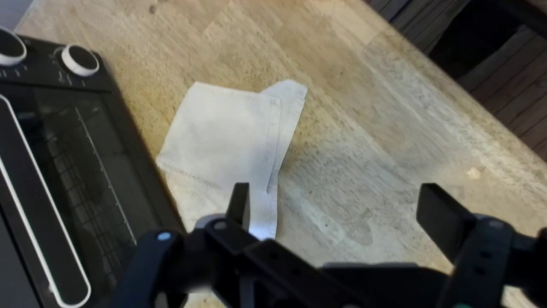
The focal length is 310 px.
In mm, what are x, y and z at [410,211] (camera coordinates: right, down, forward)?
(161, 66, 377)

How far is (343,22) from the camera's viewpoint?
1.302ft

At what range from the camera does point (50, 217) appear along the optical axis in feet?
0.953

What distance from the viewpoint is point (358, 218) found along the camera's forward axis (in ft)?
1.292

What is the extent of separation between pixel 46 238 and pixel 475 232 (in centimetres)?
32.5

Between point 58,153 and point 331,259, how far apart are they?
0.347 m

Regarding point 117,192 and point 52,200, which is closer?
point 52,200

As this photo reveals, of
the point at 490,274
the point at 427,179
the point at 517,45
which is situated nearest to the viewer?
the point at 490,274

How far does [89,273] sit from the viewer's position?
0.304 m

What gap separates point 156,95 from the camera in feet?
1.585

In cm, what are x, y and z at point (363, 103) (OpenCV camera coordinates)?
(11.0, -6.6, 39.1)

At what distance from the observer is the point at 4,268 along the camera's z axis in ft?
0.852

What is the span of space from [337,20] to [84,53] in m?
0.359

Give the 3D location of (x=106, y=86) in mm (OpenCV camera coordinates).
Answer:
(-250, -104, 464)

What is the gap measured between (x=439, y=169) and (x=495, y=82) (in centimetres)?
91.2

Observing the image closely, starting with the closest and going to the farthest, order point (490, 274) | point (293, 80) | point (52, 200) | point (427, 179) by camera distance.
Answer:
point (490, 274)
point (52, 200)
point (427, 179)
point (293, 80)

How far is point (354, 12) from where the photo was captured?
0.393 m

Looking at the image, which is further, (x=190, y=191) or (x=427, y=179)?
(x=190, y=191)

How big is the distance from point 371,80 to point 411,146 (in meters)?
0.094

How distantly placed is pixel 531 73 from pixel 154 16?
1153mm

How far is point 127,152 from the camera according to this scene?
0.428 m

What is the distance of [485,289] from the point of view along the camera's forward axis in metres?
0.077

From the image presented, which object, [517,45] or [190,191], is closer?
[190,191]
